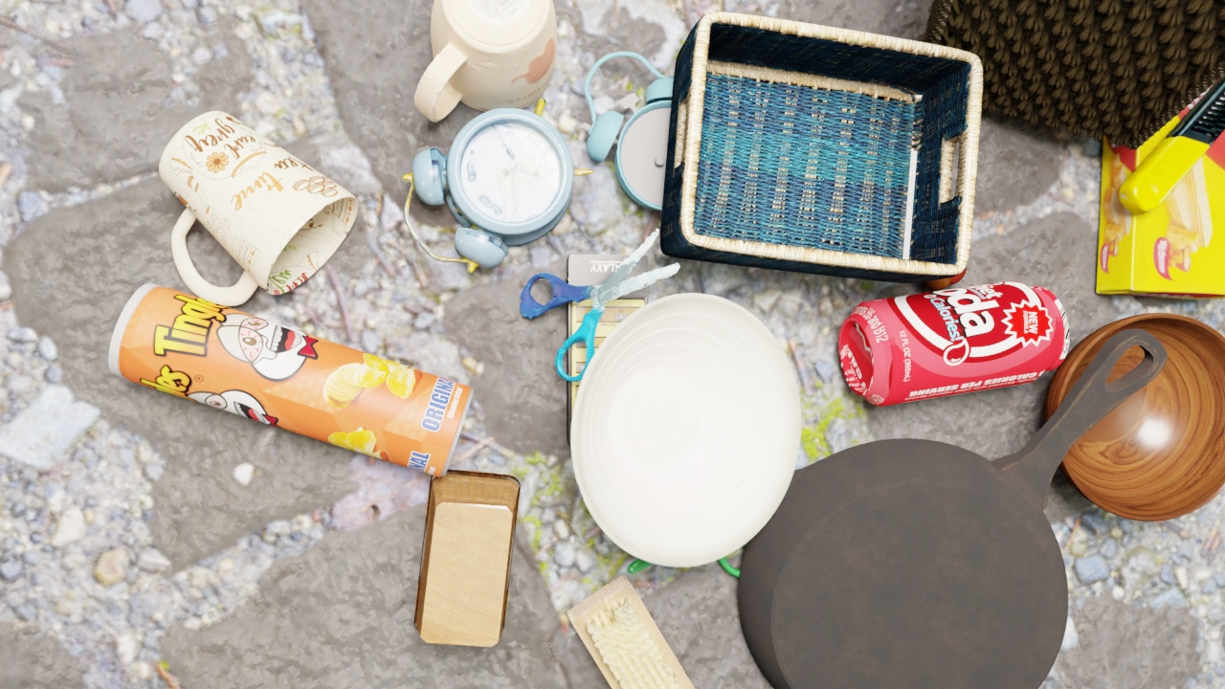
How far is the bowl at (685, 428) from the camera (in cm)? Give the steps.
Opposite edges: (687, 292), (687, 567)
Actual span parallel to the image plane ≈ 18.4 cm
Span in the image = 567 − 292 = 275 px
Focal length ≈ 880 px
Distance from the camera = focal length × actual span / span in the image = 880 × 18.4 / 275 = 58.9 cm
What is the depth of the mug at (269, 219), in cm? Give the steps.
Opposite edges: (162, 152), (328, 260)
Actual span parallel to the image plane ≈ 12.6 cm
Span in the image = √((328 − 162)² + (260 − 152)²) = 198 px
Distance from the camera = focal length × actual span / span in the image = 880 × 12.6 / 198 = 56.0 cm
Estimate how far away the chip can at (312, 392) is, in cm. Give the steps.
Opposite edges: (114, 326), (459, 436)
Actual span parallel to the image plane ≈ 23.2 cm
Span in the image = √((459 − 114)² + (436 − 326)²) = 362 px
Distance from the camera = focal length × actual span / span in the image = 880 × 23.2 / 362 = 56.4 cm
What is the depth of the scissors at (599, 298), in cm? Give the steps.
Opposite edges: (521, 314), (659, 231)
Actual span parallel to the image plane ≈ 10.5 cm
Span in the image = √((659 − 521)² + (314 − 231)²) = 161 px
Distance from the camera = focal length × actual span / span in the image = 880 × 10.5 / 161 = 57.4 cm
